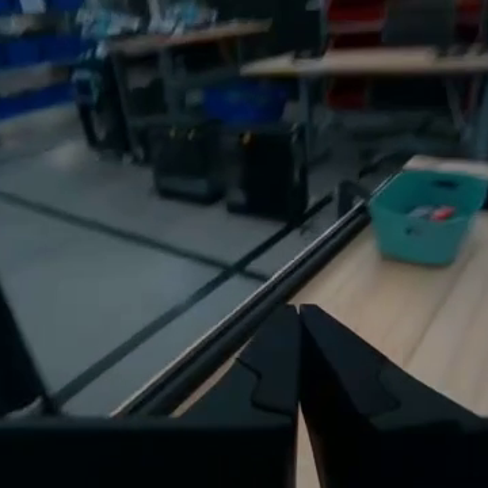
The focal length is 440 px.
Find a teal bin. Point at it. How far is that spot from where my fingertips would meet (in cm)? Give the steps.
Where the fingertips would meet: pixel (294, 324), depth ≈ 11.0 cm
Teal bin: pixel (420, 241), depth ≈ 46.2 cm
Forward = object depth - fingertip depth = 46.2 - 11.0 = 35.2 cm
Right of the fingertips ≈ 16.6 cm
Down from the fingertips ≈ -2.5 cm
Total distance = √(forward² + right² + down²) = √(35.2² + 16.6² + (-2.5)²) = 39.0 cm
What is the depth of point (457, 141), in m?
3.13
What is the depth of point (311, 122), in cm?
331.7
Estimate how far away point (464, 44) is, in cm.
279.4
